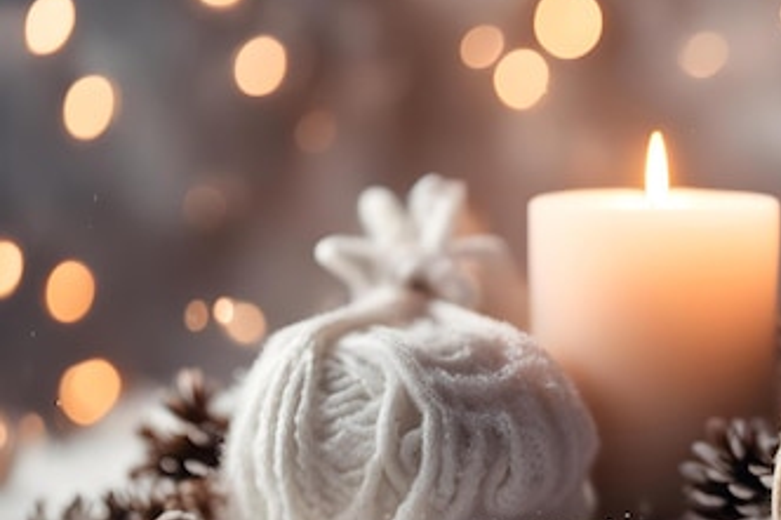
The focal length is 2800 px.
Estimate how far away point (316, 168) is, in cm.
101.1
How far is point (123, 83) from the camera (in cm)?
99.6
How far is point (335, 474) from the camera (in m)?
0.790
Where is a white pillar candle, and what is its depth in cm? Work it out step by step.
Position in the image: (655, 321)
Edges: (655, 137), (659, 518)
Apparent span = √((659 − 655)² + (518 − 137)²) = 381 px
Physical span ≈ 11.8 cm
Depth = focal length × physical span ÷ apparent span = 2800 × 11.8 ÷ 381 = 86.7 cm
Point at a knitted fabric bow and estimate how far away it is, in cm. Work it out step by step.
Position in the image: (415, 245)
Edges: (318, 243), (506, 250)
Apparent span = √((506 − 318)² + (250 − 243)²) = 188 px
Physical span ≈ 5.9 cm
Depth = focal length × physical span ÷ apparent span = 2800 × 5.9 ÷ 188 = 87.9 cm
